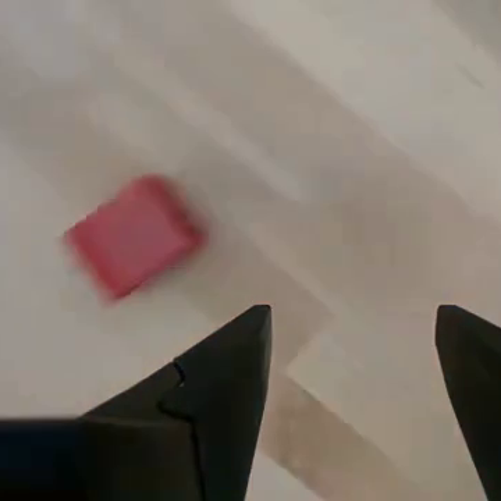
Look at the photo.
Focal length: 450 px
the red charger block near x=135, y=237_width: 6.1 cm
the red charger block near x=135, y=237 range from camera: 23.8 cm
